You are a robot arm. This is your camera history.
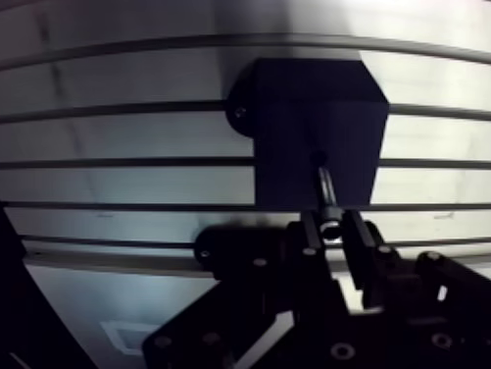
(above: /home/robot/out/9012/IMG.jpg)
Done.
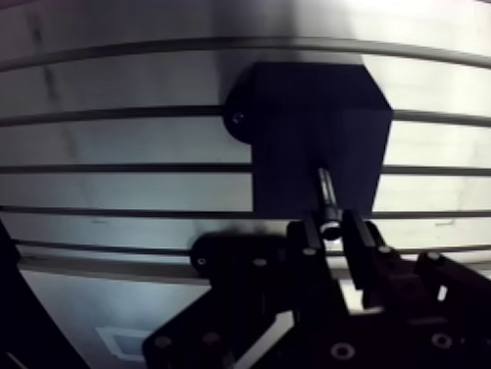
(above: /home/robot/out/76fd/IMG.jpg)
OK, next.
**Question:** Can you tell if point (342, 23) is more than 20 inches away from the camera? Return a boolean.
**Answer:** False

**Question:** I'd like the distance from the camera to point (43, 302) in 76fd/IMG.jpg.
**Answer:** 16.3 inches.

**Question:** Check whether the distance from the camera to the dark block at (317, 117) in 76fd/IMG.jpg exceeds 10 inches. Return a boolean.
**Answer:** False

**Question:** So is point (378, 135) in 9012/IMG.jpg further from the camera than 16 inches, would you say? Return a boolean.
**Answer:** False

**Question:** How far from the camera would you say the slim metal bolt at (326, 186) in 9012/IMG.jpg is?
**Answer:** 7.5 inches.

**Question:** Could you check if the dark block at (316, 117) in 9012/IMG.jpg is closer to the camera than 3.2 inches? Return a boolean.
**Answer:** False

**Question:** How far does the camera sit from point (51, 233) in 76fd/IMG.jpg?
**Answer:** 14.0 inches.

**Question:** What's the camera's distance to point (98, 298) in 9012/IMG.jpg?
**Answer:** 16.3 inches.

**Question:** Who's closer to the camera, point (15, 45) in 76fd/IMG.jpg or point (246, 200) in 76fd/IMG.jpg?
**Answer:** Point (15, 45) in 76fd/IMG.jpg.

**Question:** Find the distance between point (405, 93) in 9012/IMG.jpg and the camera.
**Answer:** 10.1 inches.

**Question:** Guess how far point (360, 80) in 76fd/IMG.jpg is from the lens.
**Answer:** 8.4 inches.

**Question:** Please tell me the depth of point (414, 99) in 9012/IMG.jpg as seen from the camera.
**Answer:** 10.2 inches.

